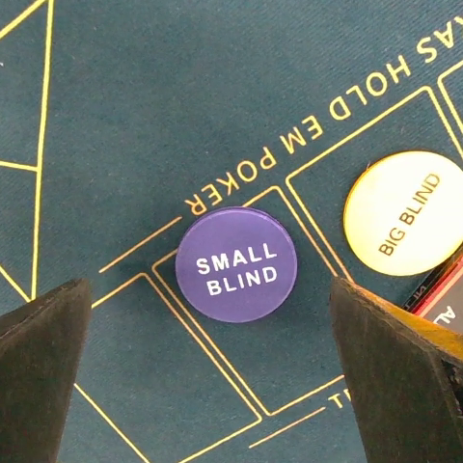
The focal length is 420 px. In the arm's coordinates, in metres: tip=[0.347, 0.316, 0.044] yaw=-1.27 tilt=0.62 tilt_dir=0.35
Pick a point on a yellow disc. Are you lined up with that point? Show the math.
Yellow disc: at (410, 202)
Where the gripper would land if lowered vertically: (209, 293)
Error right in the image ≈ 0.075 m
Error up in the image ≈ 0.036 m
Image right, in the arm's axes = (cos(yaw), sin(yaw)) = (cos(-1.27), sin(-1.27)) = (0.296, -0.955)
Image up, in the arm's axes = (-sin(yaw), cos(yaw)) = (0.955, 0.296)
Move = error right × image right + error up × image up = 0.075 × (0.296, -0.955) + 0.036 × (0.955, 0.296) = (0.057, -0.061) m
New position = tip + move = (0.347, 0.316) + (0.057, -0.061) = (0.404, 0.255) m
Length of the move = √(0.057² + (-0.061)²) = 0.083 m
Lined up (within 0.02 m)? 0.083 ≥ 0.02, so no
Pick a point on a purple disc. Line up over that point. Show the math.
Purple disc: at (236, 262)
Where the gripper would land if lowered vertically: (209, 293)
Error right in the image ≈ 0.010 m
Error up in the image ≈ 0.013 m
Image right, in the arm's axes = (cos(yaw), sin(yaw)) = (cos(-1.27), sin(-1.27)) = (0.296, -0.955)
Image up, in the arm's axes = (-sin(yaw), cos(yaw)) = (0.955, 0.296)
Move = error right × image right + error up × image up = 0.010 × (0.296, -0.955) + 0.013 × (0.955, 0.296) = (0.015, -0.006) m
New position = tip + move = (0.347, 0.316) + (0.015, -0.006) = (0.362, 0.310) m
Length of the move = √(0.015² + (-0.006)²) = 0.016 m
Lined up to begin with (within 0.02 m)? 0.016 < 0.02, so yes
